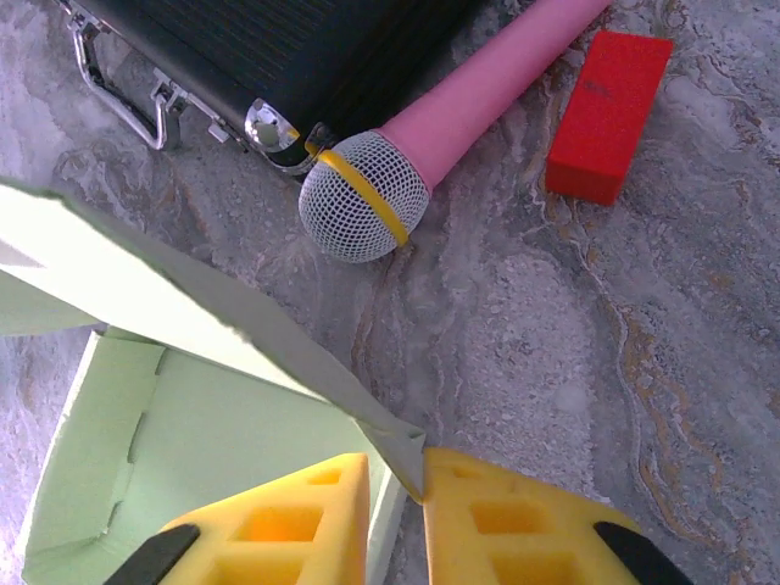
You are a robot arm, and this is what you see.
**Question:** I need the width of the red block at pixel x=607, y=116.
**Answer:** 2.9 cm

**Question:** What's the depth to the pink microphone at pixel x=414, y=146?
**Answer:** 19.4 cm

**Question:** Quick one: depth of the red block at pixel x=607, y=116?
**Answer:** 18.2 cm

